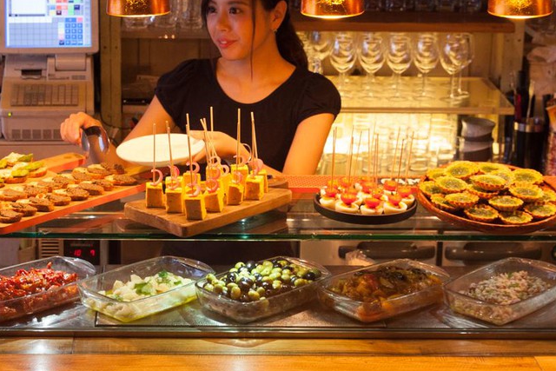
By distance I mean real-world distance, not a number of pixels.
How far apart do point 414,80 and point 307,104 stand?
4.70 ft

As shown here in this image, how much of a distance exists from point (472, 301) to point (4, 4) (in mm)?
2747

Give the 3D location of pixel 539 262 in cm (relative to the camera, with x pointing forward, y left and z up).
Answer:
(294, -65, -19)

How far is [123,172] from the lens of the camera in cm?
298

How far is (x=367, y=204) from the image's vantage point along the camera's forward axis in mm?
2793

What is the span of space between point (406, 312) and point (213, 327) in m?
0.46

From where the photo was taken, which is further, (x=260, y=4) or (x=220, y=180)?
(x=260, y=4)

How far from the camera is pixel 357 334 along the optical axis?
2.69 meters

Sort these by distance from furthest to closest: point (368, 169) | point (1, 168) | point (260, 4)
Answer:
point (368, 169) > point (260, 4) > point (1, 168)

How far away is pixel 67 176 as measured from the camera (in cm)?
293

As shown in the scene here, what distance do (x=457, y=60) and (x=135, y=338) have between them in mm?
2756

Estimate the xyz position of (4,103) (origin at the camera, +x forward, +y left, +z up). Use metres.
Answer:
(4.70, 1.13, 0.34)

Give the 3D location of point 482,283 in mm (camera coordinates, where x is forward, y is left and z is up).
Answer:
(2847, -493, -239)

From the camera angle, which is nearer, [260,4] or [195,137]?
[195,137]

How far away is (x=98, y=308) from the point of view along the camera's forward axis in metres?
2.69

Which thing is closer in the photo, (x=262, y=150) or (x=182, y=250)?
(x=182, y=250)

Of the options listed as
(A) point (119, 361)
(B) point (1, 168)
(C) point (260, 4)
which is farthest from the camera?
(C) point (260, 4)

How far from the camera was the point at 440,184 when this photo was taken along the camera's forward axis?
290 cm

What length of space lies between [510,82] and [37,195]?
9.69 feet

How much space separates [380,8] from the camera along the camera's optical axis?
196 inches

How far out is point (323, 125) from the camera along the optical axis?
379cm

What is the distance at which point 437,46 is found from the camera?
200 inches

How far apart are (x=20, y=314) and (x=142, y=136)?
829mm
